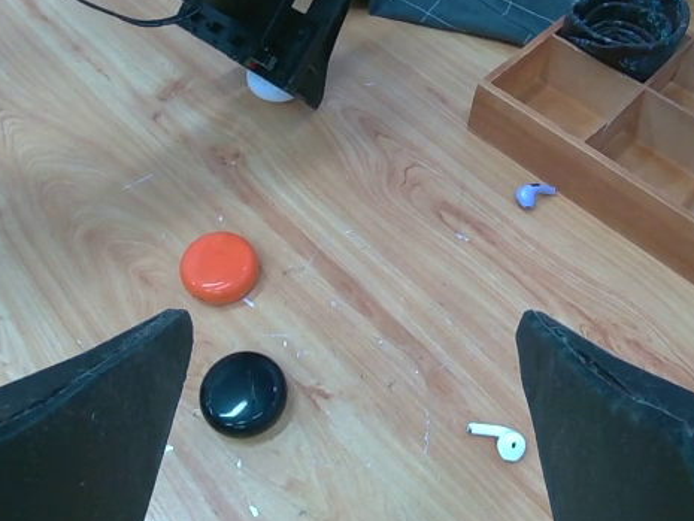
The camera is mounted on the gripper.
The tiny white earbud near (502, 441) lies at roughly 32.6 cm from the camera.
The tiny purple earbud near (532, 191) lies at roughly 41.1 cm from the camera.
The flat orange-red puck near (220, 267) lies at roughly 36.9 cm from the camera.
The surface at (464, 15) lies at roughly 51.1 cm from the camera.
